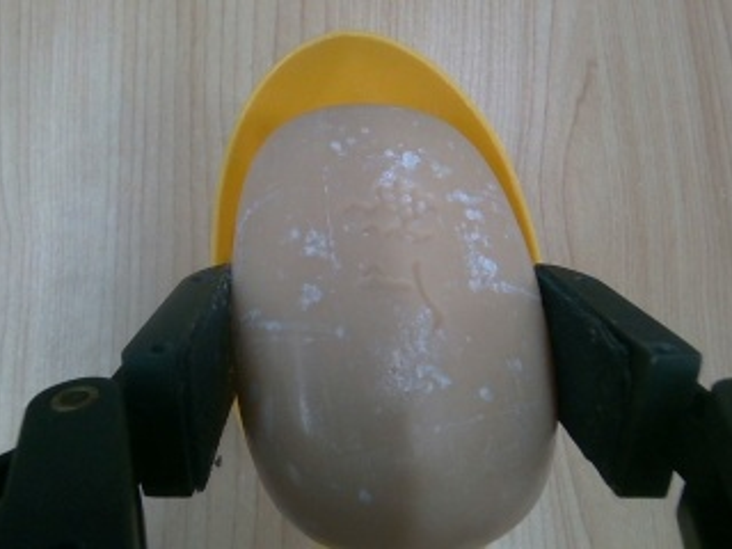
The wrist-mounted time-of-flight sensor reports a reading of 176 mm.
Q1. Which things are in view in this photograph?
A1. A smooth, rounded tan object, a yellow item with a curved rim, dark gripper fingers and a light wooden surface are in view.

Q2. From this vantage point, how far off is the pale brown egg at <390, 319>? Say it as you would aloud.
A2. Seven centimetres

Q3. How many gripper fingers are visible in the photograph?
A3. Two gripper fingers are visible.

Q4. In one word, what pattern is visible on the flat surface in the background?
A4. Woodgrain

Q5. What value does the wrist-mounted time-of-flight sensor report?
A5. The wrist-mounted time-of-flight sensor reports 176 mm.

